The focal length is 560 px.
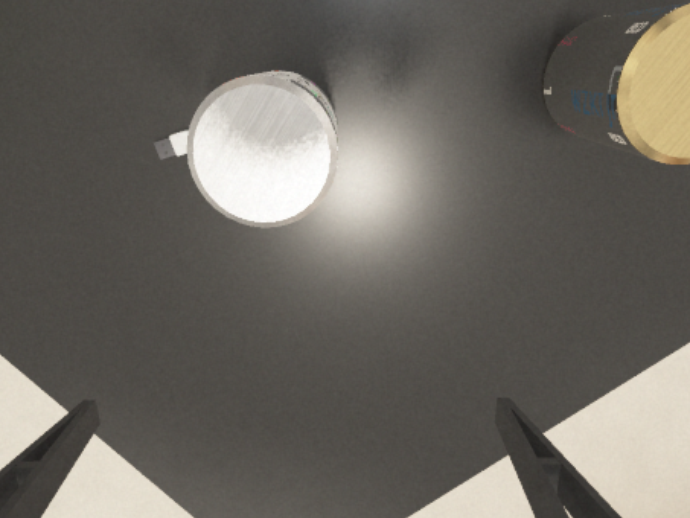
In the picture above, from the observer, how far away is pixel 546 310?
422 mm

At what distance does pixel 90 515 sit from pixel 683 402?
59.50 inches

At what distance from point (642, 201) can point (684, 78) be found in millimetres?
149

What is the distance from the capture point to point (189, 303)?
41.6 cm

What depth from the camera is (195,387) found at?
44.0 cm

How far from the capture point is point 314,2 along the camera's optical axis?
35.0cm

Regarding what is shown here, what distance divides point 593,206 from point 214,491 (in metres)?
0.382

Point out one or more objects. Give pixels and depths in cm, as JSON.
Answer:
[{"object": "USB stick", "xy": [172, 145], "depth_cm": 36.9}, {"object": "can", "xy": [264, 148], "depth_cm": 27.0}]

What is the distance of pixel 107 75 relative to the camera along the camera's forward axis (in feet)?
1.187

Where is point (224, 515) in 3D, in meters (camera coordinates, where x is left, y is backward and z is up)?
(0.106, -0.484, -0.226)

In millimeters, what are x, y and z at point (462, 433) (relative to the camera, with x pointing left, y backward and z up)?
(-97, -459, -145)

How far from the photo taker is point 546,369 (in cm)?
43.9

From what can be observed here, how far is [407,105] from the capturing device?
371 millimetres

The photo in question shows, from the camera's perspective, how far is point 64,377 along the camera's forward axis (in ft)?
1.428
